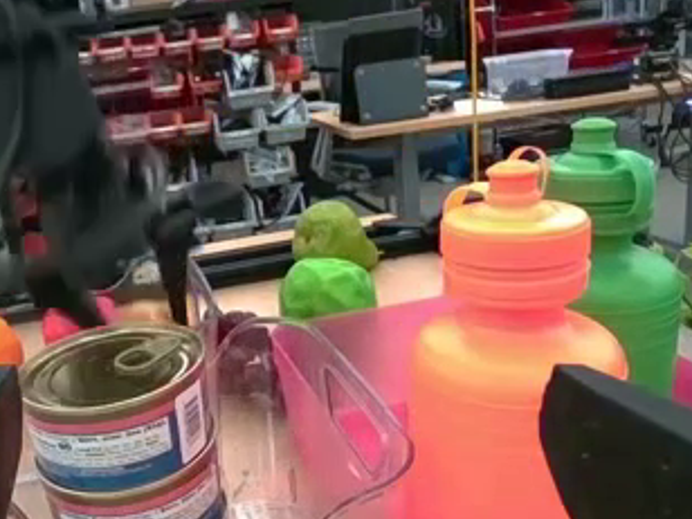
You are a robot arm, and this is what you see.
distant one of the surface at (553, 73), the surface at (156, 486) = surface at (553, 73)
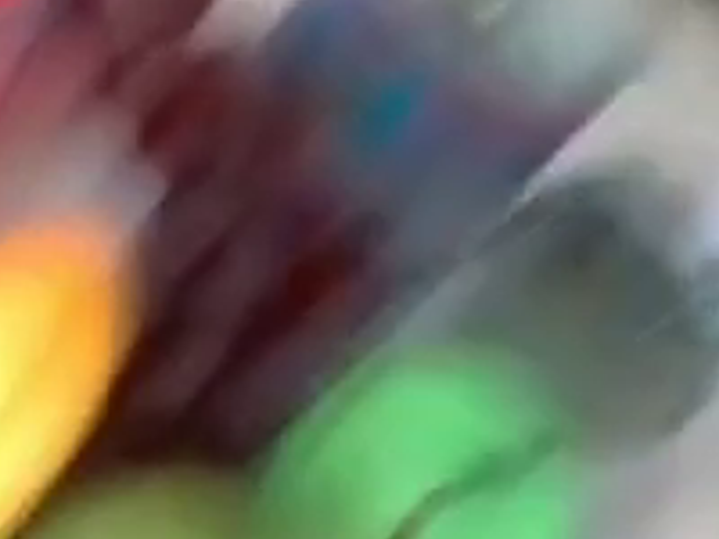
distant one of the surface at (627, 465), the surface at (490, 465) = surface at (627, 465)
